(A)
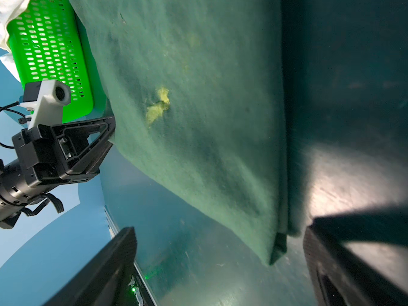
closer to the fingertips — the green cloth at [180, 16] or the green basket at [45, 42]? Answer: The green cloth.
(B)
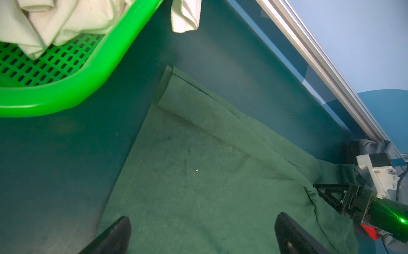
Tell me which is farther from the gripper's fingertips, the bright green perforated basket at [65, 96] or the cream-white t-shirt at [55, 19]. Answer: The cream-white t-shirt.
